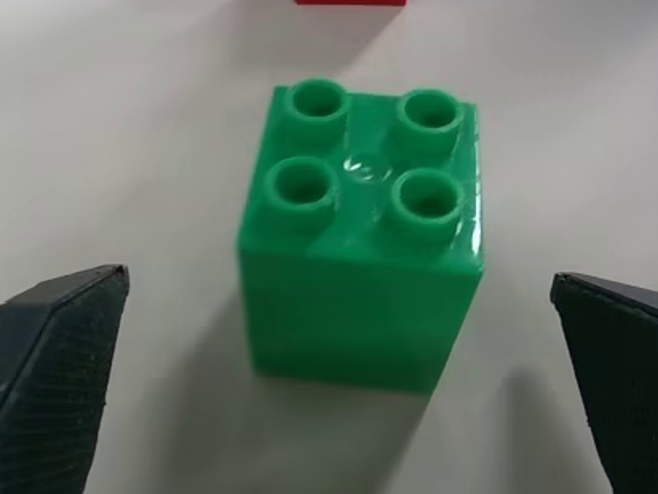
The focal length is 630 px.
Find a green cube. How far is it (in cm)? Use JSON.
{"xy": [363, 242], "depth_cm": 8.0}
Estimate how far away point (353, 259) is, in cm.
7.9
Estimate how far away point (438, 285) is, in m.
0.08
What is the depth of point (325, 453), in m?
0.10
